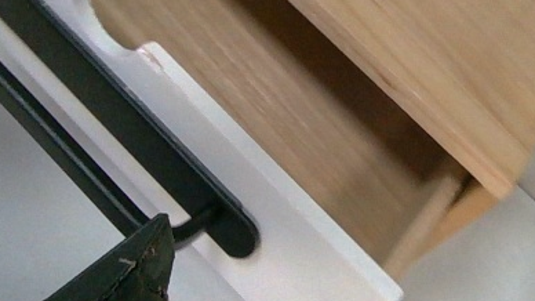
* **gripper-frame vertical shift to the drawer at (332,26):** 32mm down
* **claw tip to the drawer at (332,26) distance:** 180mm
